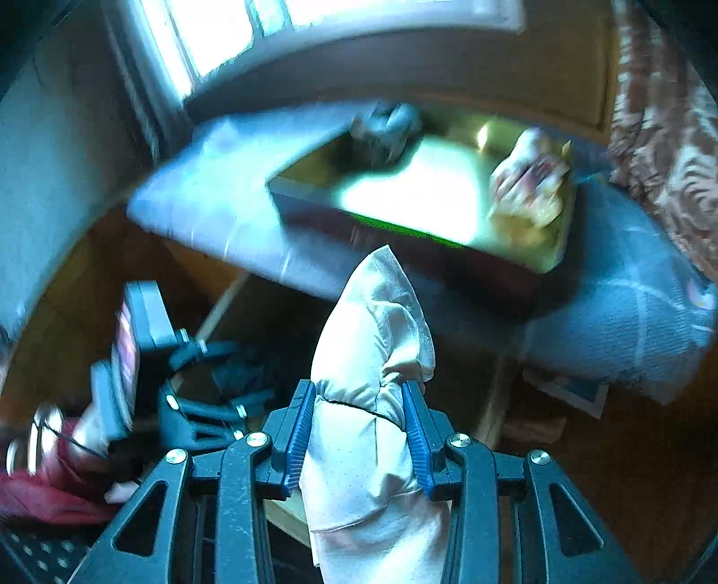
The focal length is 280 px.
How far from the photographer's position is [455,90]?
0.398 m

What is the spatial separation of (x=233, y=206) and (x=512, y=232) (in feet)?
1.397

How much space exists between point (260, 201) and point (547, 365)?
1.454 feet

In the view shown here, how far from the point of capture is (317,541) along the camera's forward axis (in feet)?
0.296

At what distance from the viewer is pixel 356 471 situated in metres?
0.093

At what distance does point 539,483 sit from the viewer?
0.056 meters

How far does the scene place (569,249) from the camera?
0.237 meters

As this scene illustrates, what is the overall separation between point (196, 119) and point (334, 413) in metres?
1.399

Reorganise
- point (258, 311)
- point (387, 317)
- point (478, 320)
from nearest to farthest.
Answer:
point (387, 317) < point (478, 320) < point (258, 311)

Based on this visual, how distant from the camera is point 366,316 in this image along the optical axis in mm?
134

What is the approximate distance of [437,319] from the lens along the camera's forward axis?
0.234 metres

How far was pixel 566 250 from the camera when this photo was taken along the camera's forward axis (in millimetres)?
238

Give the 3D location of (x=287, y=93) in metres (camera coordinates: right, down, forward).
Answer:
(-0.191, -0.638, 0.606)

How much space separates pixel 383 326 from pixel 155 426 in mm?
212

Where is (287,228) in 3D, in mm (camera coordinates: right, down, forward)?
(-85, -112, 343)

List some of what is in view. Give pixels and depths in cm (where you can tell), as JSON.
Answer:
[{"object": "patterned curtain", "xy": [664, 135]}, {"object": "white underwear", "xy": [373, 337], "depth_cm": 12.8}]

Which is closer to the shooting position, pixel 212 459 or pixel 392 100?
pixel 212 459

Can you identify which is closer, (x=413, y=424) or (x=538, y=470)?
(x=538, y=470)
